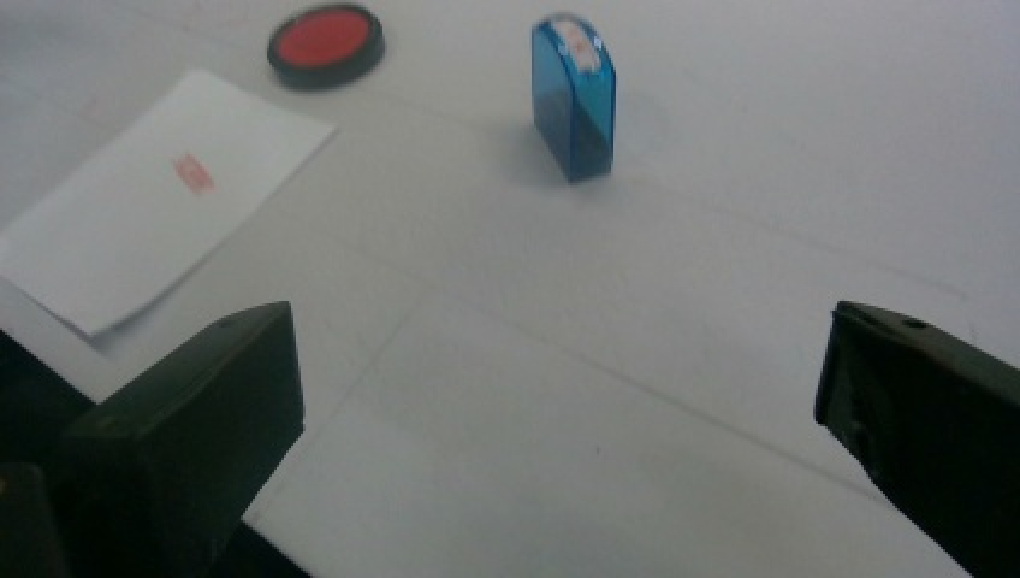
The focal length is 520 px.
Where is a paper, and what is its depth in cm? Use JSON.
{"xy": [99, 246], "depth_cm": 24.8}
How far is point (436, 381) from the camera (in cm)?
19.8
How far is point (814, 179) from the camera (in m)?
0.234
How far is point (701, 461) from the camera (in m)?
0.174
